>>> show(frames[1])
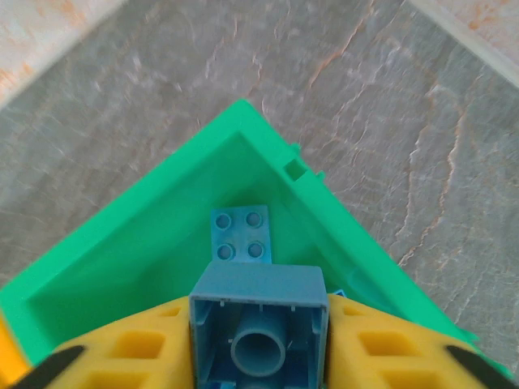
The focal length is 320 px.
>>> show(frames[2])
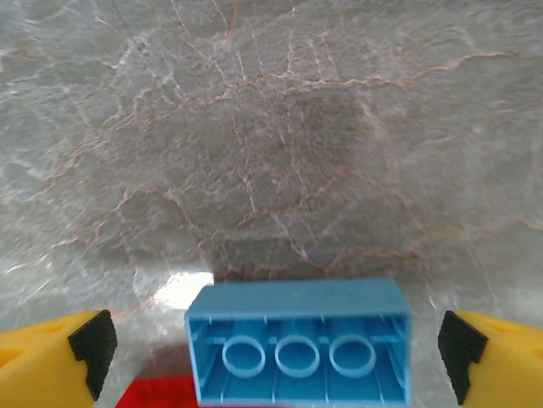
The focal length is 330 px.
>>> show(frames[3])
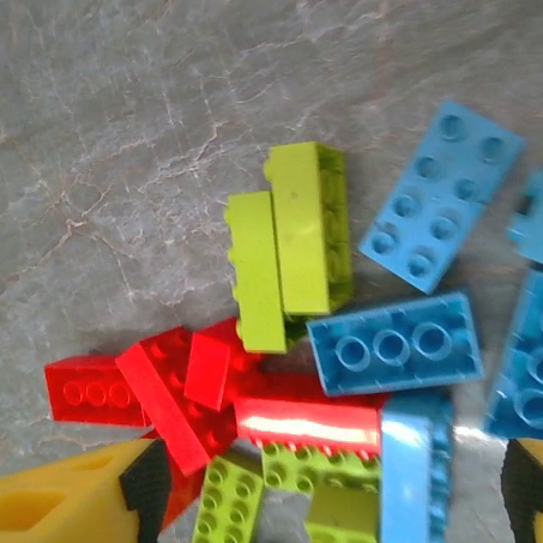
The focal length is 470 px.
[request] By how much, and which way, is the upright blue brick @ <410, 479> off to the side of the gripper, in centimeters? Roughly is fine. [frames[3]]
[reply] 3 cm to the right or so.
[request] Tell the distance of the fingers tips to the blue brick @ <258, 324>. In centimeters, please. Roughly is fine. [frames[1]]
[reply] About 2 cm.
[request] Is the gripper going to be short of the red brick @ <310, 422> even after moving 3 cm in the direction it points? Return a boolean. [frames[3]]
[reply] True
